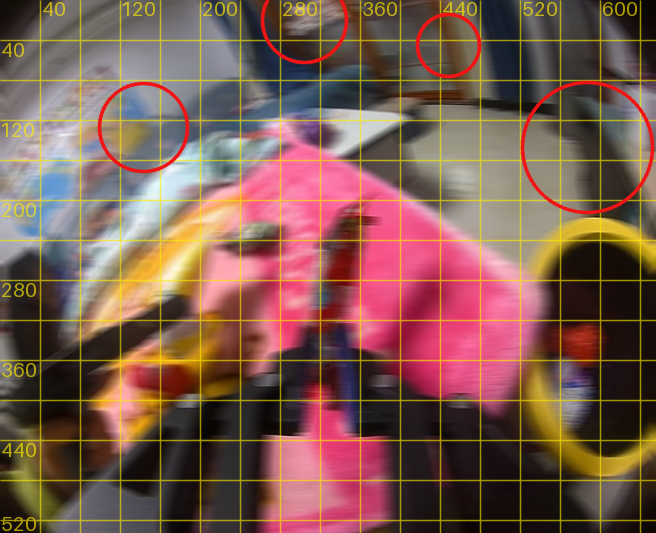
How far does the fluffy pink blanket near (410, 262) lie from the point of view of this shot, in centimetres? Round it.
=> 19
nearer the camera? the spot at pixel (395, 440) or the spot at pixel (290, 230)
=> spot at pixel (395, 440)
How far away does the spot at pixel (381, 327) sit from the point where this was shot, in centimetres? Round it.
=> 17
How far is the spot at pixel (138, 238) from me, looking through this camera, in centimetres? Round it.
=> 48
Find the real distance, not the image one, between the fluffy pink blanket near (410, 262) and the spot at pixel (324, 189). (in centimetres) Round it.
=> 16
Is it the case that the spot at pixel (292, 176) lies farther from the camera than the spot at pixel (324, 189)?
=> yes
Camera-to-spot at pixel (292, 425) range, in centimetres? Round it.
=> 6
